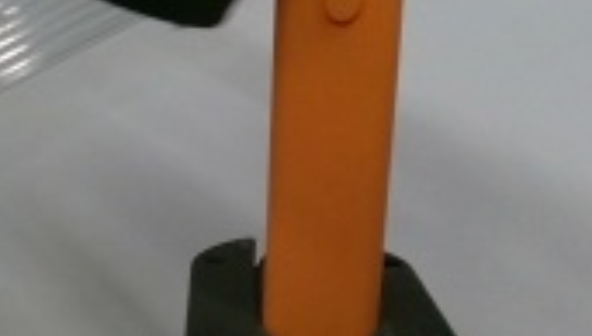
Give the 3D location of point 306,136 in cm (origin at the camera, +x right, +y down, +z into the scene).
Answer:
(0.1, -0.3, 7.2)

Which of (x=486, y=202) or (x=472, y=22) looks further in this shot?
(x=472, y=22)

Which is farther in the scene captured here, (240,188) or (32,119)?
(32,119)

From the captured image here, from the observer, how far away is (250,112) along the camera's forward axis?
0.906 ft

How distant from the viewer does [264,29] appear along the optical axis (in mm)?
320

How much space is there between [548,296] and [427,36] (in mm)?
135

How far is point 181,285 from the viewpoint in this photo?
213 mm

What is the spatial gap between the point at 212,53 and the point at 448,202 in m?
0.119

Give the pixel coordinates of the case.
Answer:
[330, 157]

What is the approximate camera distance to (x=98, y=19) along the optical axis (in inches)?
12.98

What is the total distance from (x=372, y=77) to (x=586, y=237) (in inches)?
6.86

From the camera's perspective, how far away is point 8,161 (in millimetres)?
258

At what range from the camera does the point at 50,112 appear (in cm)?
27.9

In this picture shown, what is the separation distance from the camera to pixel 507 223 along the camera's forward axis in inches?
9.09

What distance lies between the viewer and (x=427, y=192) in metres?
0.242

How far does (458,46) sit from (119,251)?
0.519 feet

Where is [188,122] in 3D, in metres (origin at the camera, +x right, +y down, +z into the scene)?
(-0.039, -0.016, 0.272)

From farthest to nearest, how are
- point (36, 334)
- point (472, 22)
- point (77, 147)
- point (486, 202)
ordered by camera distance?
point (472, 22), point (77, 147), point (486, 202), point (36, 334)
